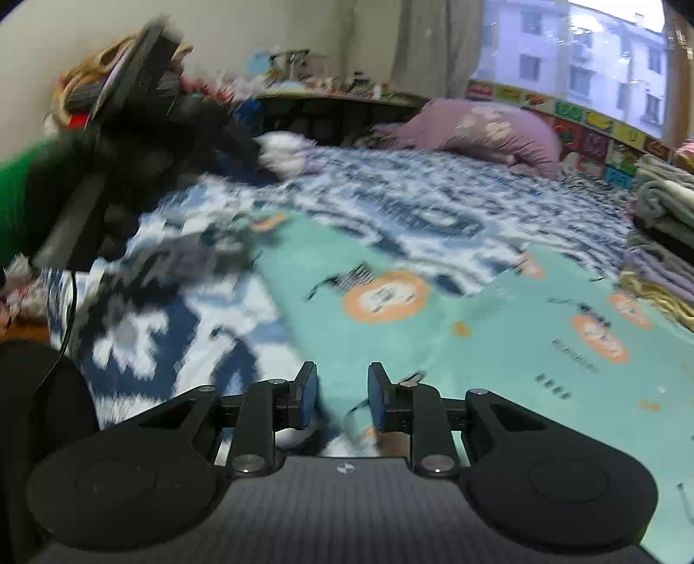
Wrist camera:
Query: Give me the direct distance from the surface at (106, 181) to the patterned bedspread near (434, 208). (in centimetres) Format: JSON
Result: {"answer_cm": 43.2}
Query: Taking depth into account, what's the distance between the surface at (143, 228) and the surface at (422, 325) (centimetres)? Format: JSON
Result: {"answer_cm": 33.5}
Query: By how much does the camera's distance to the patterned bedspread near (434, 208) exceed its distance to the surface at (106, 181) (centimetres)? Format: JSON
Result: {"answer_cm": 33.5}
